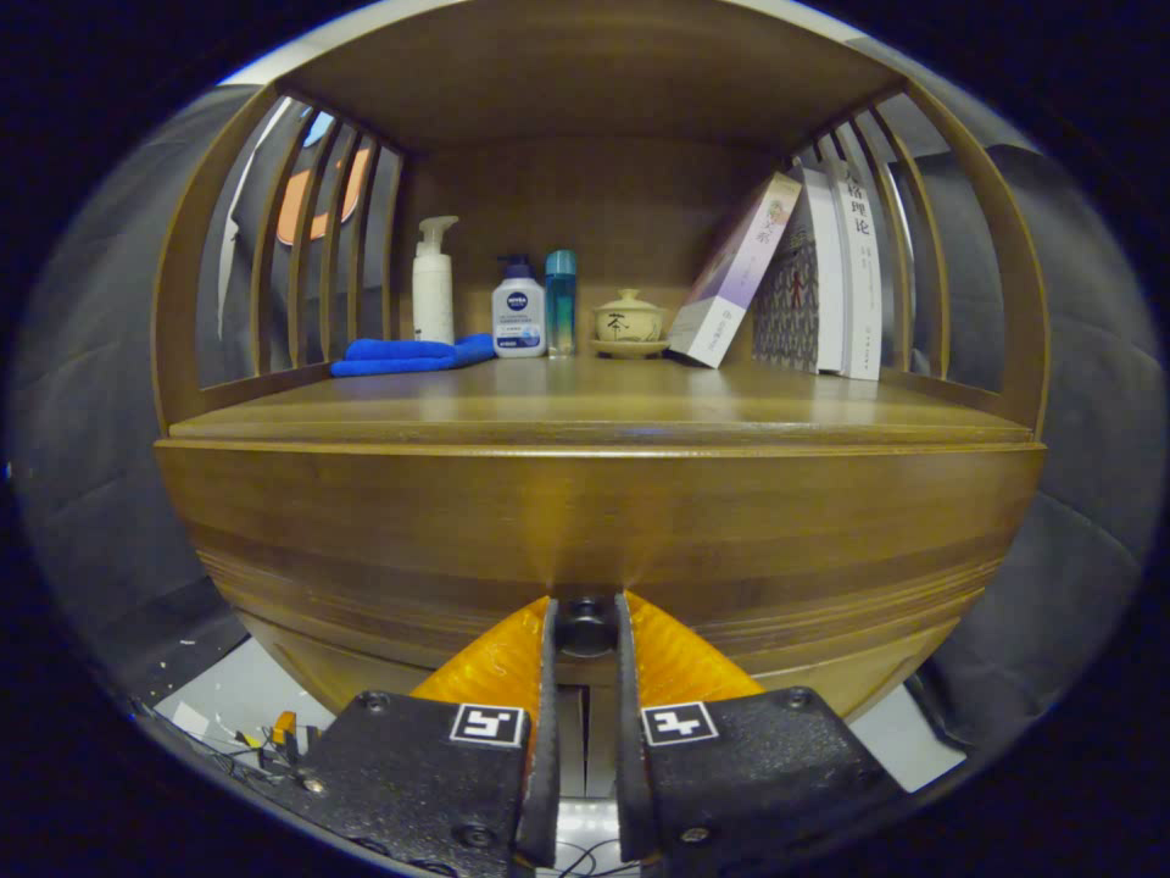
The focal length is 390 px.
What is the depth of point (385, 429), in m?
0.13
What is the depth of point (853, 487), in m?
0.12
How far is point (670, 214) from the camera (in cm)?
39.0
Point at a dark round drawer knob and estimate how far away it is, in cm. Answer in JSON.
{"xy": [585, 634], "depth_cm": 11.9}
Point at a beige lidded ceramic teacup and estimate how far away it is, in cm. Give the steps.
Location: (630, 320)
Opposite edges: (594, 323), (666, 323)
Apparent size = 666 − 594 = 72 px
Actual size ≈ 7.3 cm
Distance = focal length × actual size ÷ apparent size = 390 × 7.3 ÷ 72 = 39.5 cm
